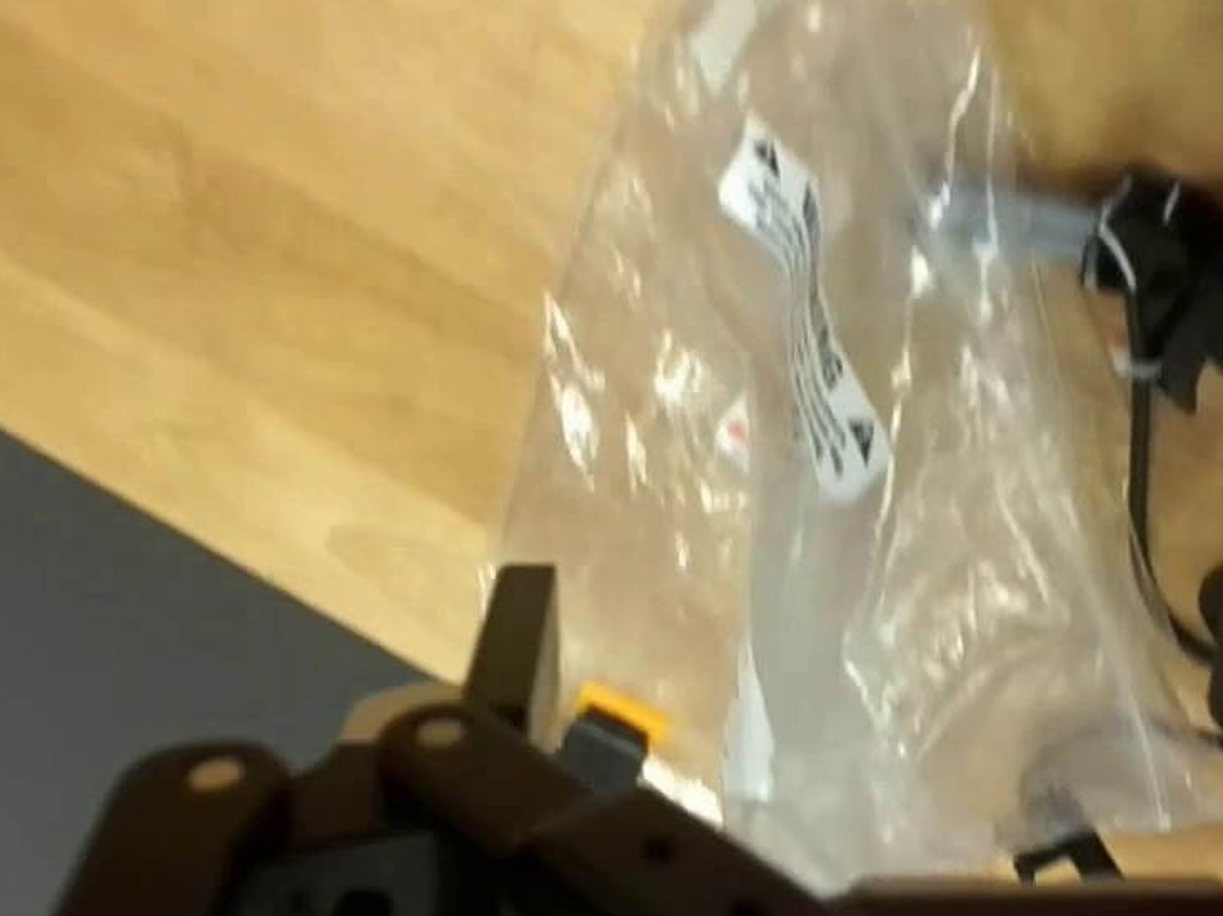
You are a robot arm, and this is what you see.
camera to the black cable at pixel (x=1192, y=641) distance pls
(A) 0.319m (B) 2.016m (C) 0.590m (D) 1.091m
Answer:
(A)
